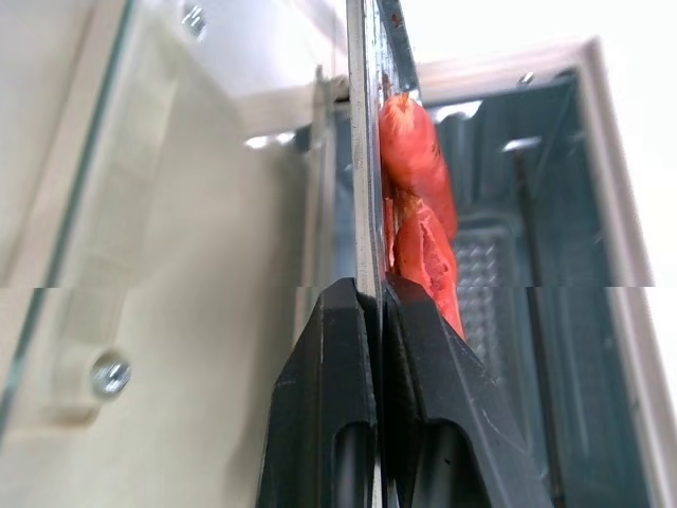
Point (340,321) sits 70 millimeters from the camera.
The distance separating point (340,321) and point (615,289) is roughly 167 millimeters.
The estimated depth of point (553,126) from the camera is 240 millimeters.
Between point (615,289) and point (385,343), the more distant from the lens is point (615,289).
Point (616,274) sits 183 millimeters from the camera.
The z-distance from the camera to point (660,204) is 176 millimeters.
The depth at point (648,212) is 176 millimeters.
Taking depth into account, point (385,343) and point (648,212) are 165 millimeters apart.
